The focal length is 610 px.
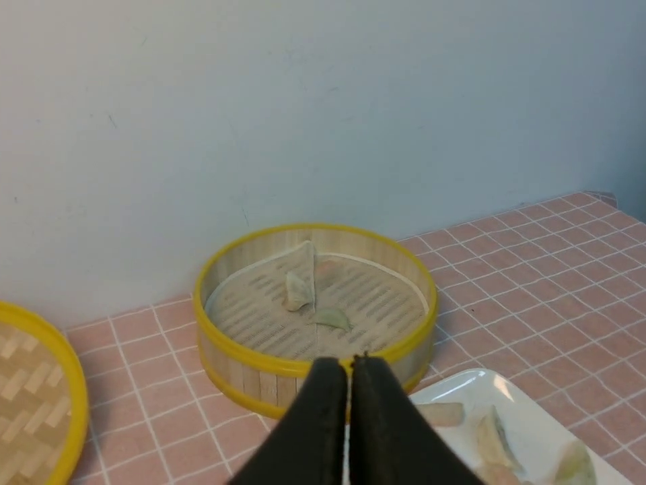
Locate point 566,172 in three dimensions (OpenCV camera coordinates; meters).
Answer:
(0.396, -0.114, 0.982)

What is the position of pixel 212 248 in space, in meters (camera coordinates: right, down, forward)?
(-0.132, 0.007, 0.734)

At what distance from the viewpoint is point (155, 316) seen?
0.708 m

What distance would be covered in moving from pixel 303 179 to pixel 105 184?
229 millimetres

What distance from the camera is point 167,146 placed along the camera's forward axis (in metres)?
0.639

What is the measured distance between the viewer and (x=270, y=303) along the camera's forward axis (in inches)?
26.98

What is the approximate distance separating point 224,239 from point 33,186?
0.218 metres

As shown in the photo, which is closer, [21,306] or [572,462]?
[572,462]

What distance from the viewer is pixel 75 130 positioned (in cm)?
58.6

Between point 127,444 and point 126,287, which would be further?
point 126,287

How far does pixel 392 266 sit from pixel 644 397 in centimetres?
30.1

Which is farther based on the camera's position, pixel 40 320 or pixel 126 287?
pixel 126 287

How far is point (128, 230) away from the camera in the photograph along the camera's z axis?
2.190 ft

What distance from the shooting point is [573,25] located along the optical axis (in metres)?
0.818

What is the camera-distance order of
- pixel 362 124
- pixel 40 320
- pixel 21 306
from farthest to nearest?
pixel 362 124, pixel 21 306, pixel 40 320

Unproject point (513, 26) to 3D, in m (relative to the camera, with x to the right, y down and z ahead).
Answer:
(0.241, -0.274, 0.772)

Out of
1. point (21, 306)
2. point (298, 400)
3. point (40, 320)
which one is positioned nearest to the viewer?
point (298, 400)

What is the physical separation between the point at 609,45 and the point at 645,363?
0.469m

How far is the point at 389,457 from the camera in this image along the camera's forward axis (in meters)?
0.081

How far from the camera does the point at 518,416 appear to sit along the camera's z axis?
57.9 centimetres

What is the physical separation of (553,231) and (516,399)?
15.45 inches

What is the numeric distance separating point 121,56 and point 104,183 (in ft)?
0.428

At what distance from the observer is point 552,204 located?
97.5 cm
